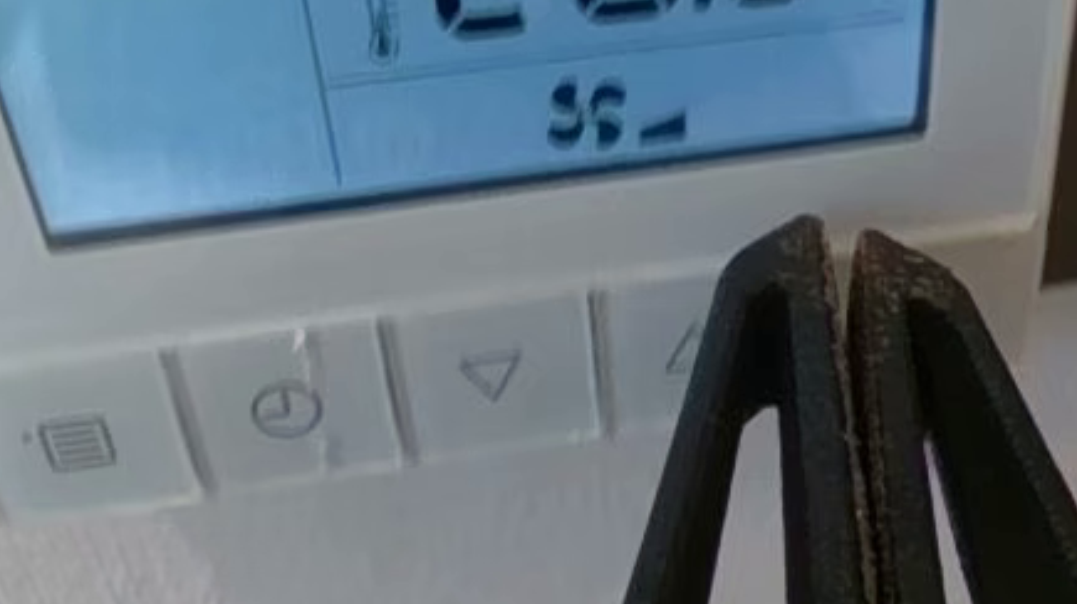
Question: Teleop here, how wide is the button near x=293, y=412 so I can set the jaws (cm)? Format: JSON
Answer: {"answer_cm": 1.5}

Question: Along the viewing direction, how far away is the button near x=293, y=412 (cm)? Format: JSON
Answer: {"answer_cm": 12.8}

